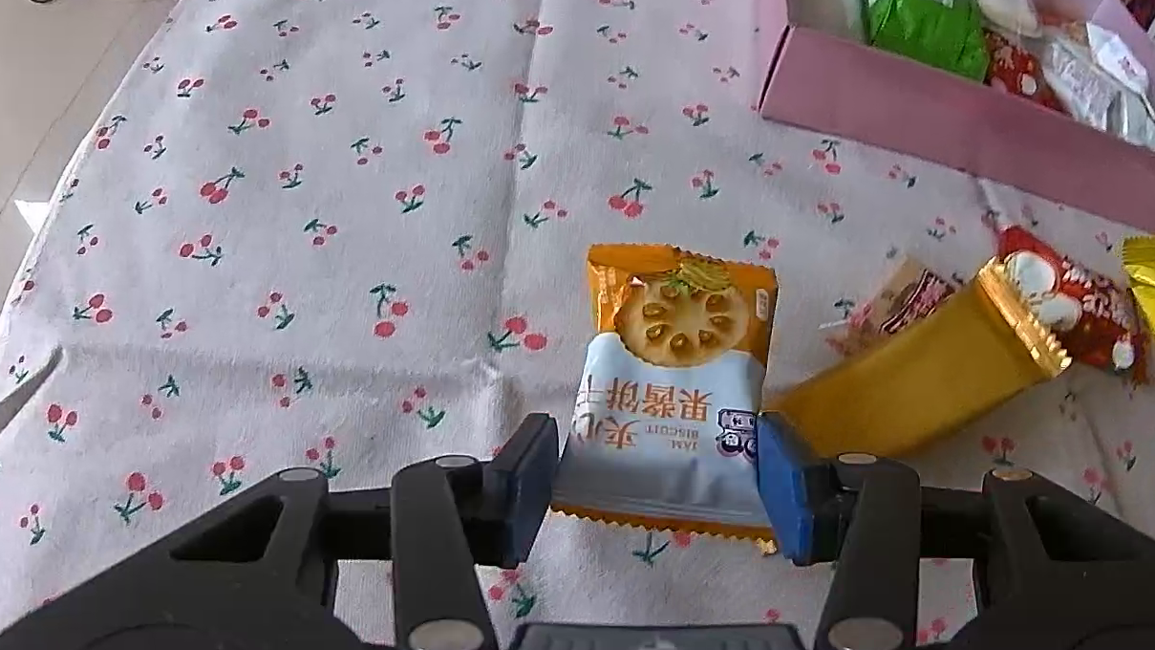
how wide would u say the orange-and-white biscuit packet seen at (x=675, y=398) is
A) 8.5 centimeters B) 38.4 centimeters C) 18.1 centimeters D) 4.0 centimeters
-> D
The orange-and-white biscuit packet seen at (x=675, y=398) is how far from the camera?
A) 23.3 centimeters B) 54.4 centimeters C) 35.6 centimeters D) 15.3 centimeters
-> D
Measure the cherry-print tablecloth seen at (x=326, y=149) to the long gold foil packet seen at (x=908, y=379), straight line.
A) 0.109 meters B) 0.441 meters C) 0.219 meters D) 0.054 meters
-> C
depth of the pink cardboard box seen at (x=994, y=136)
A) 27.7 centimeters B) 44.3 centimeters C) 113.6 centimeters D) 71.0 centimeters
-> A
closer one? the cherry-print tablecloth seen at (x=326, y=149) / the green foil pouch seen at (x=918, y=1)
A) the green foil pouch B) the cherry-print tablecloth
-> B
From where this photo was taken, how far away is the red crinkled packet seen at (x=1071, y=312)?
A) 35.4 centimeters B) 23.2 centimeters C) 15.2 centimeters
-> B
